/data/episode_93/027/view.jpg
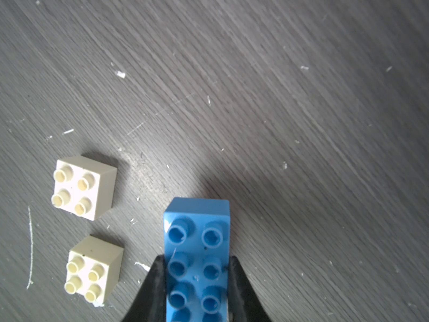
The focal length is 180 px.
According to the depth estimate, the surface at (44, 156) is 5.1 inches from the camera.
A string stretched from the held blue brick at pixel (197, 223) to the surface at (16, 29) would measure 6.8 inches.
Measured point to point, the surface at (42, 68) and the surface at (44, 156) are 2.3 inches apart.
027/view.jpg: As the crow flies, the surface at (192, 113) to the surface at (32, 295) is 8.4 inches.
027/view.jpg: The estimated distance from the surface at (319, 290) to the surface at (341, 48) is 5.5 inches.
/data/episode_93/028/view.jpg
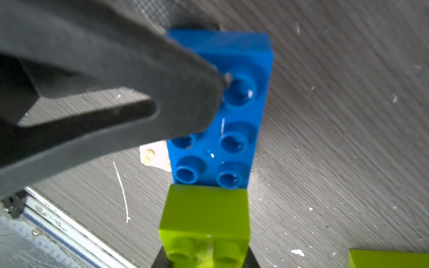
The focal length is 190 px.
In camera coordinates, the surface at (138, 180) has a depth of 6.8 inches.
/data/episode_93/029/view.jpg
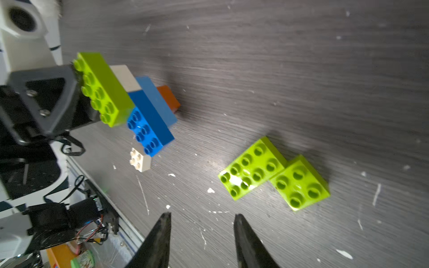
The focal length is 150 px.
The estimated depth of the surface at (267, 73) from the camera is 5.7 inches.
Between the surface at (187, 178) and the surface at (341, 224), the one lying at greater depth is the surface at (187, 178).
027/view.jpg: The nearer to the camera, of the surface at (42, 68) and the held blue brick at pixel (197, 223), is the held blue brick at pixel (197, 223).
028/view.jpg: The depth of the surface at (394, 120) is 4.0 inches.
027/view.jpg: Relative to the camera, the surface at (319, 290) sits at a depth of 4.9 inches.
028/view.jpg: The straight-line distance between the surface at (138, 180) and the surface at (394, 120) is 7.4 inches.
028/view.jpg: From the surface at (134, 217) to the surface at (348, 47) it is 8.7 inches.
